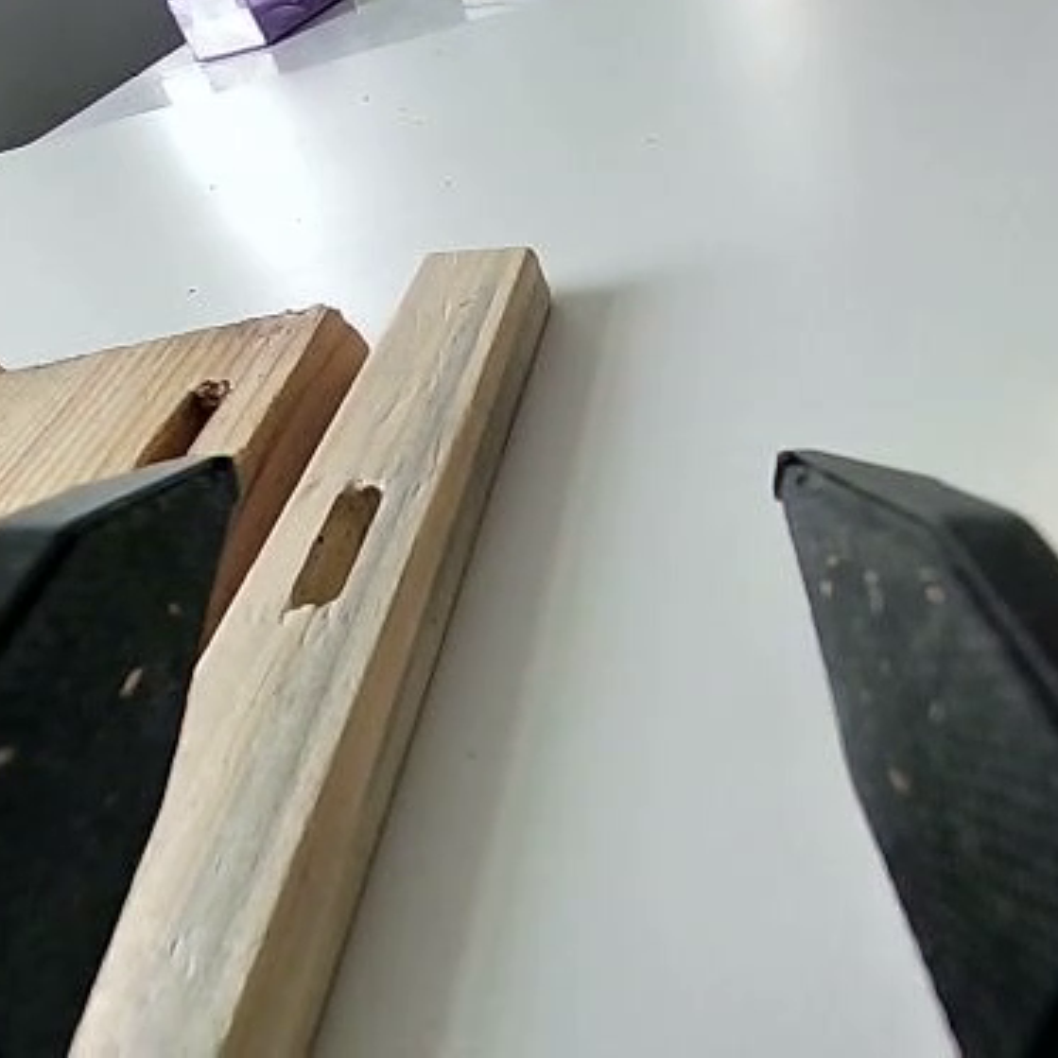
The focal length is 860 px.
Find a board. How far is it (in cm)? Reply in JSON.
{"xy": [307, 690], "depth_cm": 13.8}
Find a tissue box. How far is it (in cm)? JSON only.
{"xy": [245, 1], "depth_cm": 68.4}
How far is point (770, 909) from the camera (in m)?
0.112
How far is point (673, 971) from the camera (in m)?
0.110
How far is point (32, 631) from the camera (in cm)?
6.6
